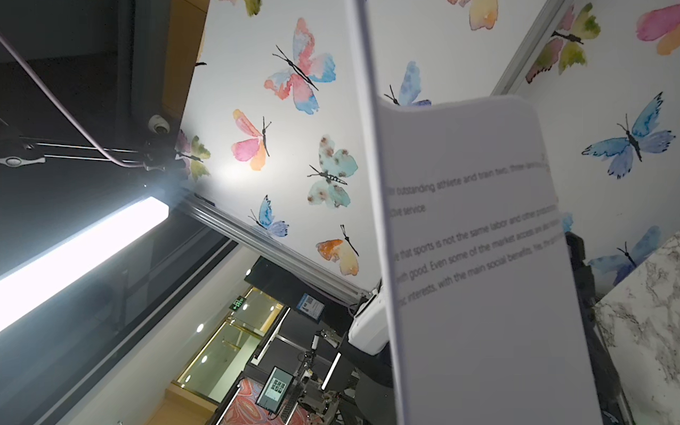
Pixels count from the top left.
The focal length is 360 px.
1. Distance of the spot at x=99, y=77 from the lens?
254.5 centimeters
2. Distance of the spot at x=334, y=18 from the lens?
68.8 centimeters
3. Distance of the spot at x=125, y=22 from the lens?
229.6 centimeters
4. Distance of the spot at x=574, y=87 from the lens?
58.1 centimeters
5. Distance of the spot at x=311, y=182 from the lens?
81.4 centimeters
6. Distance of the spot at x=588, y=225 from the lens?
65.4 centimeters
